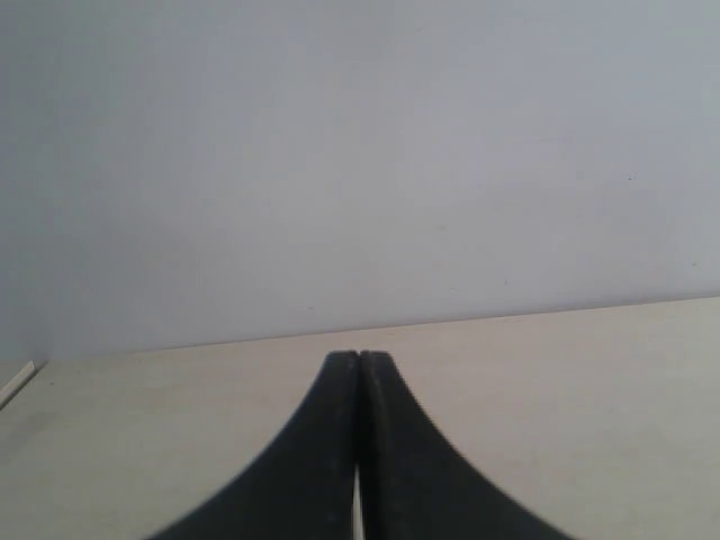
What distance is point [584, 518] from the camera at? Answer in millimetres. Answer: 390
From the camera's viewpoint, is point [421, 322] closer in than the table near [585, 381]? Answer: nope
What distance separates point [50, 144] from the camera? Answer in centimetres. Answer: 62.1
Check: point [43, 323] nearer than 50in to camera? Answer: yep
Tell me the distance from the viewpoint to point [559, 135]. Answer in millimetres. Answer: 656
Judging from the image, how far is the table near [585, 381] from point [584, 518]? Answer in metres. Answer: 0.183
